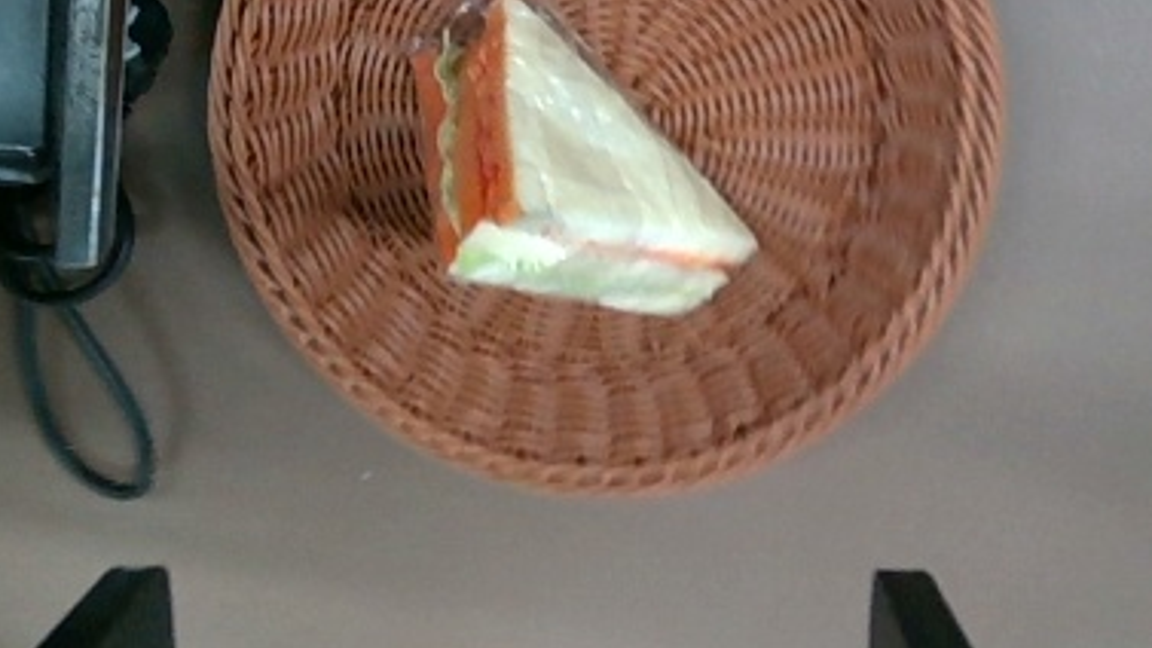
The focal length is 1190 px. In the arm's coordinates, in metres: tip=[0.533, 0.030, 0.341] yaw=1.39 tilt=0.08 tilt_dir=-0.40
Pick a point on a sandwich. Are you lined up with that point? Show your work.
Sandwich: at (566, 175)
Going straight down, the gripper lands at: (590, 190)
Offset right in the image ≈ -0.007 m
Offset up in the image ≈ 0.006 m
Image right, in the arm's axes = (cos(yaw), sin(yaw)) = (cos(1.39), sin(1.39)) = (0.180, 0.984)
Image up, in the arm's axes = (-sin(yaw), cos(yaw)) = (-0.984, 0.180)
Move = offset right × image right + offset up × image up = -0.007 × (0.180, 0.984) + 0.006 × (-0.984, 0.180) = (-0.007, -0.006) m
Target = tip + move = (0.533, 0.030) + (-0.007, -0.006) = (0.526, 0.024) m
Distance to move = √((-0.007)² + (-0.006)²) = 0.009 m
Lined up (within 0.02 m)? 0.009 < 0.02, so yes
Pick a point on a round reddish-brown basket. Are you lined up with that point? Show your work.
Round reddish-brown basket: at (612, 435)
Going straight down, the gripper lands at: (590, 190)
Offset right in the image ≈ 0.004 m
Offset up in the image ≈ -0.119 m
Image right, in the arm's axes = (cos(yaw), sin(yaw)) = (cos(1.39), sin(1.39)) = (0.180, 0.984)
Image up, in the arm's axes = (-sin(yaw), cos(yaw)) = (-0.984, 0.180)
Move = offset right × image right + offset up × image up = 0.004 × (0.180, 0.984) + (-0.119) × (-0.984, 0.180) = (0.118, -0.017) m
Target = tip + move = (0.533, 0.030) + (0.118, -0.017) = (0.651, 0.013) m
Distance to move = √(0.118² + (-0.017)²) = 0.119 m
Lined up (within 0.02 m)? 0.119 ≥ 0.02, so no
